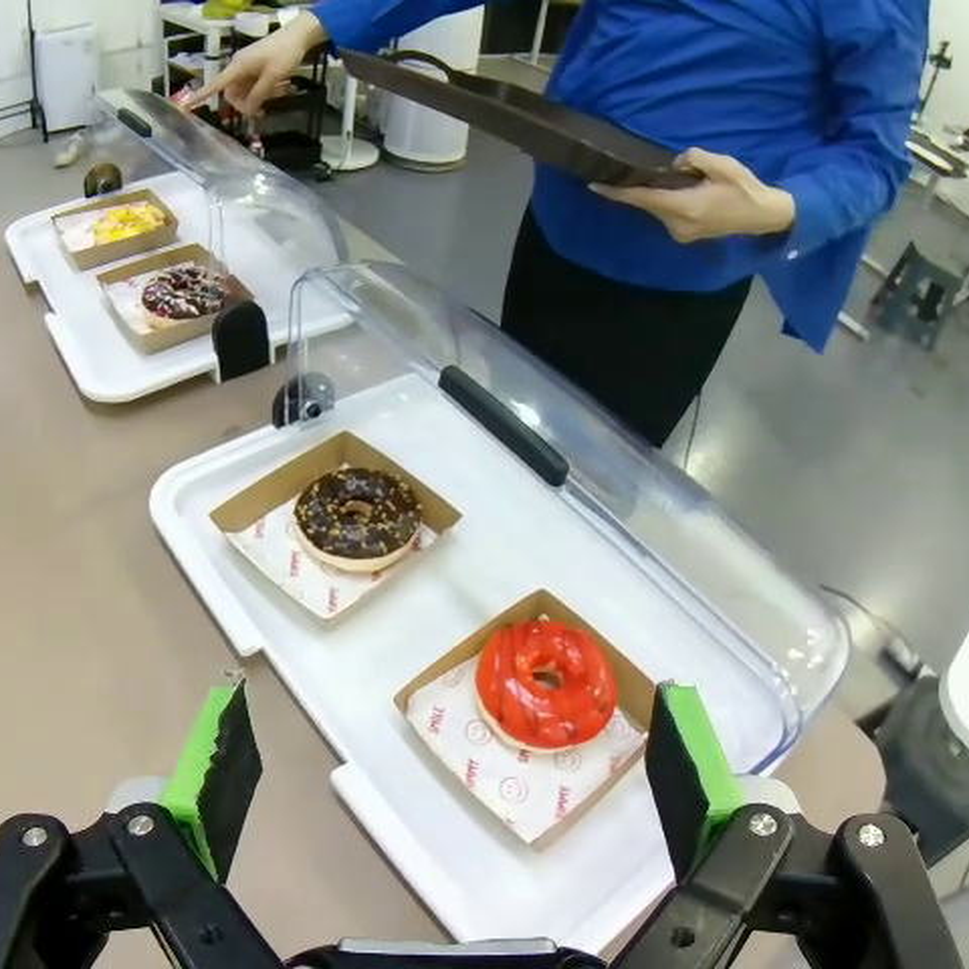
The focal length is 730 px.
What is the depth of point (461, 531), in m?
0.571
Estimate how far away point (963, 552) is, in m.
2.002
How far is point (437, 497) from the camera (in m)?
0.554
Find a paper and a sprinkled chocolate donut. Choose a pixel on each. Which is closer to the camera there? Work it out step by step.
Paper: pixel (527, 788), depth ≈ 43.1 cm
Sprinkled chocolate donut: pixel (358, 515), depth ≈ 54.1 cm
Depths: 43.1 < 54.1
Closer: paper
